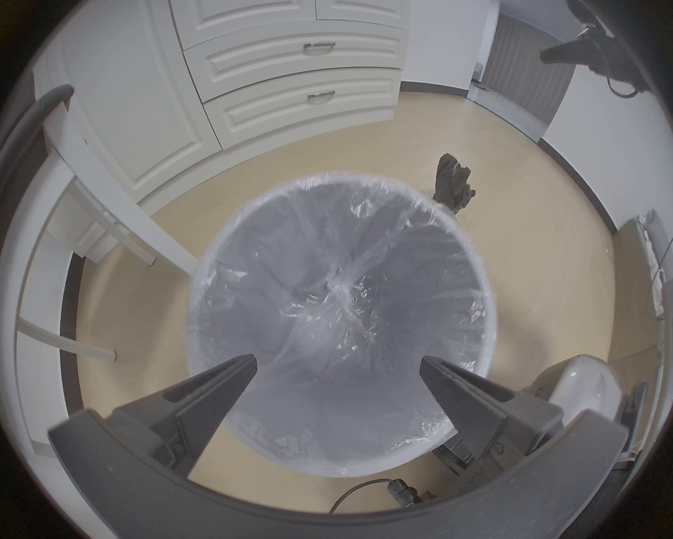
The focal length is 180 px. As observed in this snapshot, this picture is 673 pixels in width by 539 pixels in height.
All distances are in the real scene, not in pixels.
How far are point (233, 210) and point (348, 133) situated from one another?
569 mm

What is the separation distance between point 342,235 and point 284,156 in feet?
1.937

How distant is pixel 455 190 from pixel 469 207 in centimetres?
21.2

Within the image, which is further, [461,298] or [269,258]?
[269,258]

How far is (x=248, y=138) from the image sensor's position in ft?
1.716

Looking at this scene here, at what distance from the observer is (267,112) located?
1.571 feet

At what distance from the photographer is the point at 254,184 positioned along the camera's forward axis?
529 millimetres

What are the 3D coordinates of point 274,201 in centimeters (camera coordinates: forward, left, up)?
(15.2, 5.5, 6.2)

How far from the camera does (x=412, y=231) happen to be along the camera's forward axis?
16.7 cm

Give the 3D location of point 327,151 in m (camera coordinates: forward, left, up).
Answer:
(0.593, 0.031, 0.437)

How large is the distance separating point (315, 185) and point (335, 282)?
119 millimetres

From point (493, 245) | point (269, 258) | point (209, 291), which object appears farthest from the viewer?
point (493, 245)

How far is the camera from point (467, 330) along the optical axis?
0.391 feet

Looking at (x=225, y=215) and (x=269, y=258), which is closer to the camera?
(x=269, y=258)

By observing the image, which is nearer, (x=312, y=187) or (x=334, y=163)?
(x=312, y=187)

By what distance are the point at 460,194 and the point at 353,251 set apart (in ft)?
1.079

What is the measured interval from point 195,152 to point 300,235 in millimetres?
635

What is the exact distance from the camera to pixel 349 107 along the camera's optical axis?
0.593 m

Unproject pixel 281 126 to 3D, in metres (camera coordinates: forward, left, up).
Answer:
(0.547, 0.201, 0.533)

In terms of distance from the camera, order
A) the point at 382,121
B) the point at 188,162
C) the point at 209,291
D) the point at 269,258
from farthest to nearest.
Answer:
1. the point at 382,121
2. the point at 188,162
3. the point at 269,258
4. the point at 209,291

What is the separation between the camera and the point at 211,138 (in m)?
0.448

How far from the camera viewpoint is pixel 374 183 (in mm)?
158

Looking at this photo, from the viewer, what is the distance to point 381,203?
0.535 feet
